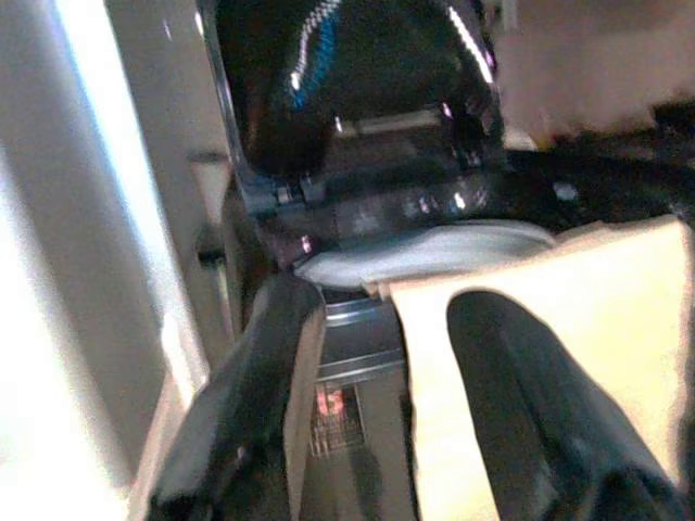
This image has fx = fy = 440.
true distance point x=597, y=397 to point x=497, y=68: 28.2 inches
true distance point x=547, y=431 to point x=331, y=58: 23.9 inches
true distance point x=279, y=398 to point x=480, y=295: 1.9 inches
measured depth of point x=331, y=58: 23.2 inches
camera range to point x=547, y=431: 2.4 inches
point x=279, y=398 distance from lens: 2.5 inches
